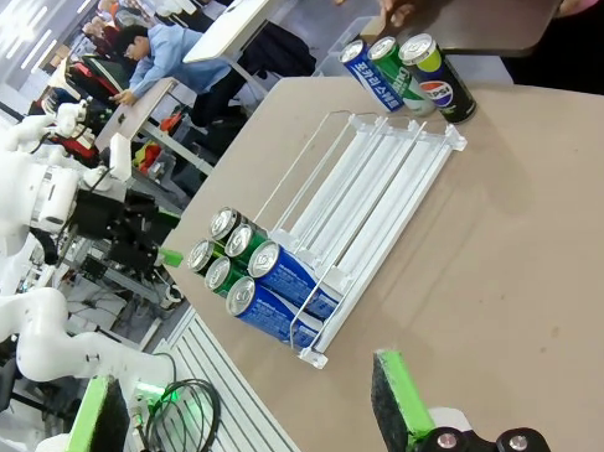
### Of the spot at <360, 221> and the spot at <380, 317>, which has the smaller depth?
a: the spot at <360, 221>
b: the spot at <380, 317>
b

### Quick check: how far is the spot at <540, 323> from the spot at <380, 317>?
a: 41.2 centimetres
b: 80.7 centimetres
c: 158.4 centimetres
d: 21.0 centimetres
d

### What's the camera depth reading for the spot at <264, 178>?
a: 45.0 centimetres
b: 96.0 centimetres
b

